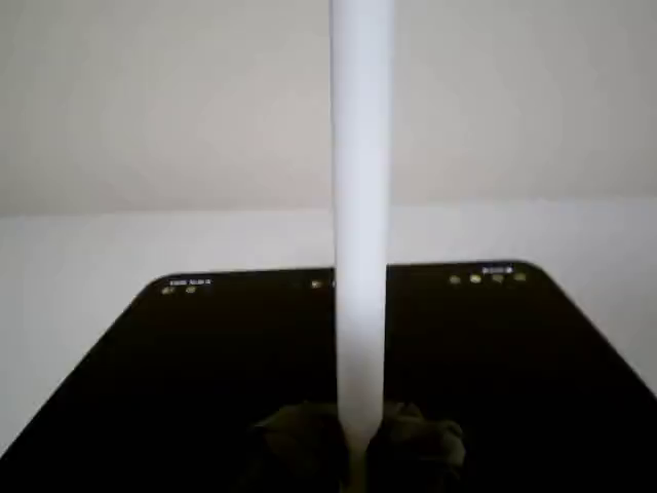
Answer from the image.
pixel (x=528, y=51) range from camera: 30.9 centimeters
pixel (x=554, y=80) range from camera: 31.7 centimeters
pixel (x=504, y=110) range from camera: 33.1 centimeters
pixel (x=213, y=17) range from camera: 31.1 centimeters
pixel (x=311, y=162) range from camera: 35.8 centimeters
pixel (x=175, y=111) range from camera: 34.9 centimeters
